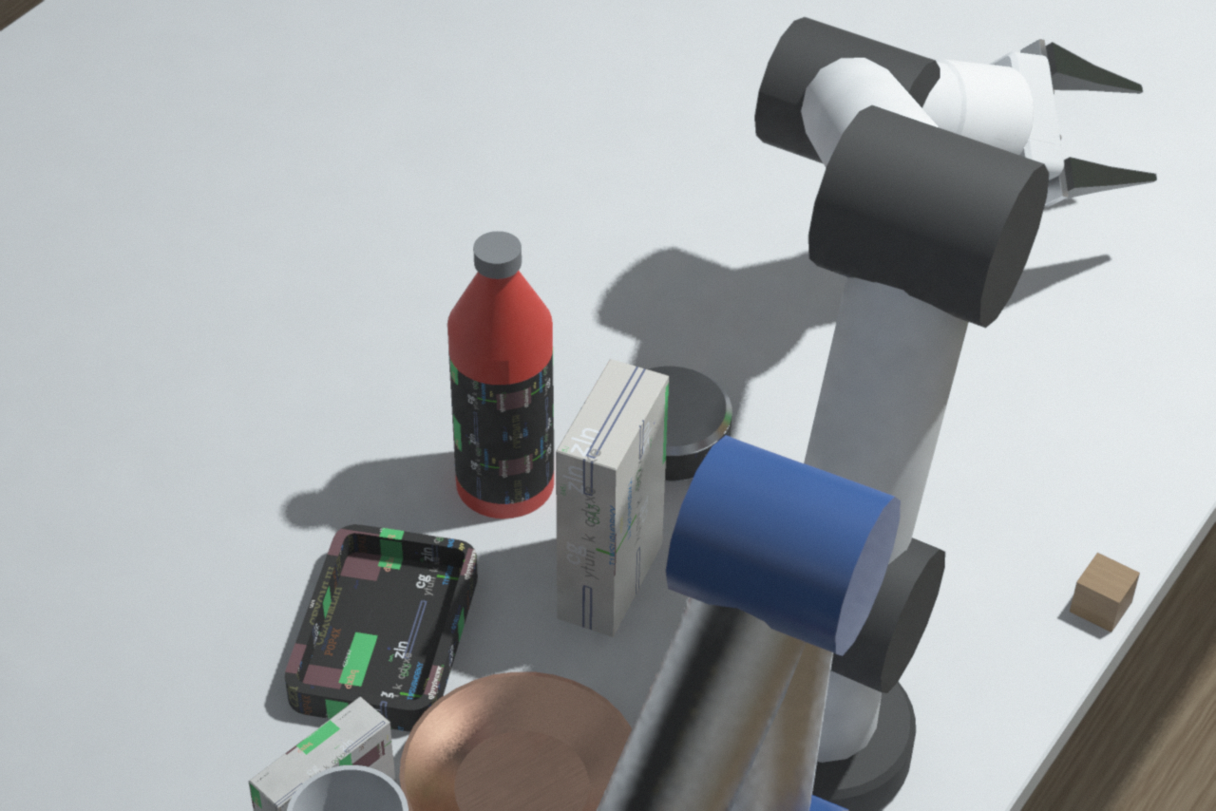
* **real distance the box at (326,751) to the cube at (1104,592) (cm):** 51
* **camera range to the tray at (382,624) (cm):** 153
* **Distance (the point at (896,752), the tray at (382,624)) (cm):** 34
* **sensor-to-cube at (1104,592) distance (cm):** 152
* **nearer item, the point at (180,259) vs the bottle at (502,386):** bottle at (502,386)
* **more remote of the point at (999,20) and the box at (326,751):** point at (999,20)
